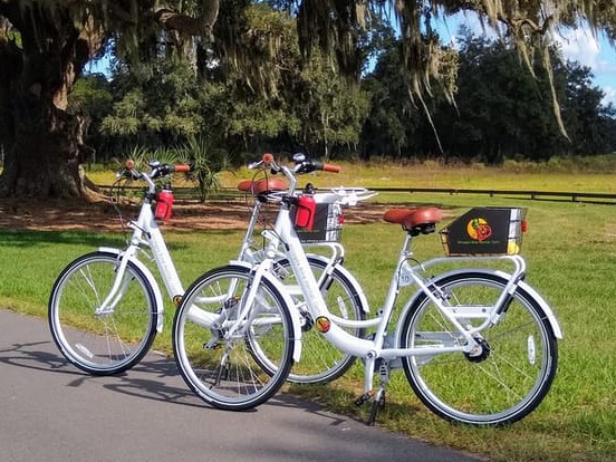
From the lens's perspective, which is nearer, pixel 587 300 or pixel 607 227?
pixel 587 300

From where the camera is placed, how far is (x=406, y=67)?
1991 cm

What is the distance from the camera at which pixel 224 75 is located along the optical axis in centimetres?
2408

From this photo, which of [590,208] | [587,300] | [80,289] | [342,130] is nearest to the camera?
[80,289]

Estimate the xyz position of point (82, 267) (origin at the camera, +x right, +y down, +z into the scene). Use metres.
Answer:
(-1.62, 0.26, 5.76)

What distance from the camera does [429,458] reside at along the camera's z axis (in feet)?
13.1

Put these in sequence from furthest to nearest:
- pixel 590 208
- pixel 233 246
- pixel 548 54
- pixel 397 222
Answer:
pixel 590 208 → pixel 548 54 → pixel 233 246 → pixel 397 222

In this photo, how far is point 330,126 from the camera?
55167 millimetres

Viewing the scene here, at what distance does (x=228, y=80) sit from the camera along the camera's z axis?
2497 centimetres

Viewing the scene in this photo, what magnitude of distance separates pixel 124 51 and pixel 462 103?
59.8 metres

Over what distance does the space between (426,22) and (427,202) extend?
1282 cm

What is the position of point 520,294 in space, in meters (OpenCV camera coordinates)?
(1.13, 0.34, 4.25)

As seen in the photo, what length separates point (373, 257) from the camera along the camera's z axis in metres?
13.2

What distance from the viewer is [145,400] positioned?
16.7 ft

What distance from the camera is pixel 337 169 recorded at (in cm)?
519

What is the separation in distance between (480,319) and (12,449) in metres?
2.60

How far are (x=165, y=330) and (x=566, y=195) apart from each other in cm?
2890

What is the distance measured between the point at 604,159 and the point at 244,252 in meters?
62.4

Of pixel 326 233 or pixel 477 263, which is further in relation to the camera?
pixel 477 263

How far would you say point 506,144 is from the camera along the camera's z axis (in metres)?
77.7

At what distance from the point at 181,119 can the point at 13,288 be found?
43426mm

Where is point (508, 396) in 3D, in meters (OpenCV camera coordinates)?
(1.13, 0.94, 4.53)

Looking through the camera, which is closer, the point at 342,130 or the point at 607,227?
the point at 607,227
